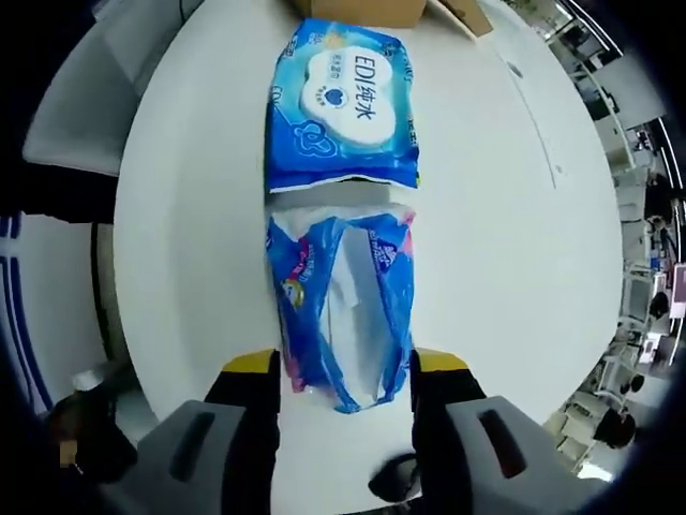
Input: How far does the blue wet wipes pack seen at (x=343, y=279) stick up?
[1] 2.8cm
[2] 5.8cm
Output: 2
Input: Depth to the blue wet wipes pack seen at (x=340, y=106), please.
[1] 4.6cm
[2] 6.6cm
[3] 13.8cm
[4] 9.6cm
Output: 3
